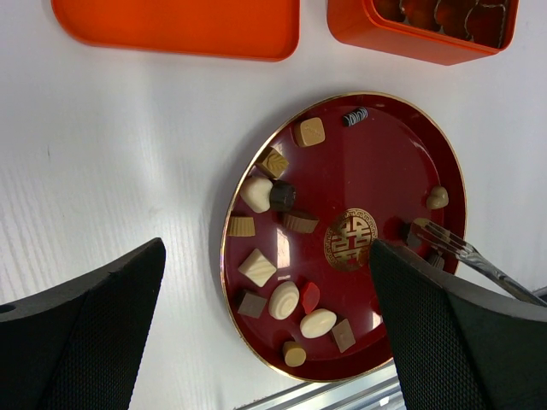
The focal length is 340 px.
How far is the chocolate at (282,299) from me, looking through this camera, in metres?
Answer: 0.327 metres
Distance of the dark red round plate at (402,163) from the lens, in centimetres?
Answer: 37.4 centimetres
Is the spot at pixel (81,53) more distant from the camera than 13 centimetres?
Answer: yes
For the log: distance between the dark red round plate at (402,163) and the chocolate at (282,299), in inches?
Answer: 7.8 inches
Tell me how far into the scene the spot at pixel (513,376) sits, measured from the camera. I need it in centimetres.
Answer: 6.4 centimetres
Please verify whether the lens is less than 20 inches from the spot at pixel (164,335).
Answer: yes
